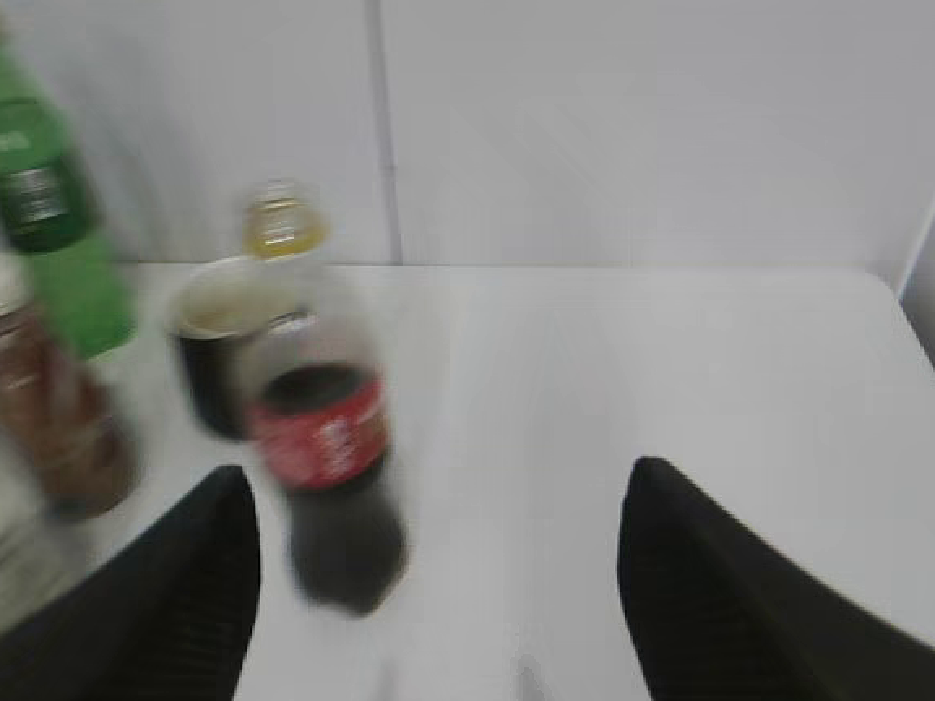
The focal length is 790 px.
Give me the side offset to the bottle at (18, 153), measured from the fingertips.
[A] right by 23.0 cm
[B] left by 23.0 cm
[B]
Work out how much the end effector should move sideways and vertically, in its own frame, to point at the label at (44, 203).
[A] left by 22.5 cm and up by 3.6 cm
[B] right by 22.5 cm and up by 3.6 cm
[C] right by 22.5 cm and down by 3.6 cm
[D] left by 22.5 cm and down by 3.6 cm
[D]
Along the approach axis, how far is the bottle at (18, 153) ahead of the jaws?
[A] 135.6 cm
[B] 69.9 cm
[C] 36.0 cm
[C]
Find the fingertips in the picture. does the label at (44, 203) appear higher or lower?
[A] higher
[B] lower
[A]
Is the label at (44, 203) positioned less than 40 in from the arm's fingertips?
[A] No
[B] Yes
[B]
